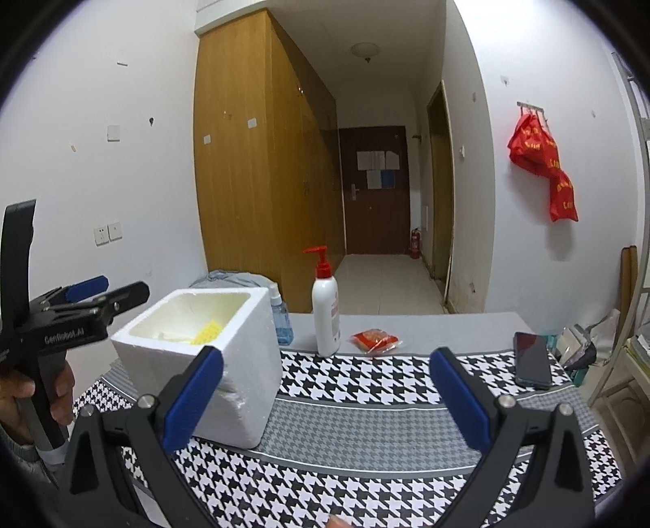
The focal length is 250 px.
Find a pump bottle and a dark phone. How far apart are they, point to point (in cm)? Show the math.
Pump bottle: pixel (326, 311), depth: about 41.7 cm
Dark phone: pixel (531, 359), depth: about 31.8 cm
Difference across the image: about 38.7 cm
Depth difference = 41.7 - 31.8 = 9.9 cm
Distance = sqrt(difference across the image^2 + depth difference^2) = sqrt(38.7^2 + 9.9^2) = 39.9 cm
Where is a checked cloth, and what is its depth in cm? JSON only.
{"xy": [365, 377], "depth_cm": 38.4}
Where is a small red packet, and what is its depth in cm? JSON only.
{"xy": [375, 339], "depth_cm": 44.8}
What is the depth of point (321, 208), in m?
2.557
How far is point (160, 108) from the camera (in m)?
1.012
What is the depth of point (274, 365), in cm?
35.7
